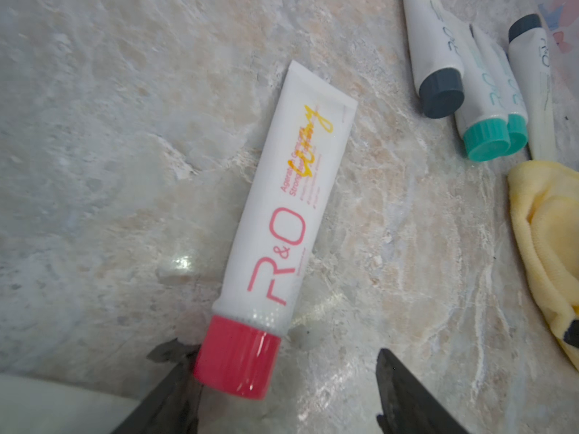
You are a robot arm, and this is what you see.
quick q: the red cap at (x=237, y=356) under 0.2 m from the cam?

Yes.

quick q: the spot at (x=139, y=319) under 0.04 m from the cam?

No.

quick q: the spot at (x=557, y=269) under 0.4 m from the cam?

Yes.

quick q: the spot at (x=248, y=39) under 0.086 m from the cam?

No.

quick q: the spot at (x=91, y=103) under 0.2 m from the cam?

Yes.

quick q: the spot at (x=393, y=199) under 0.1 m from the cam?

No.

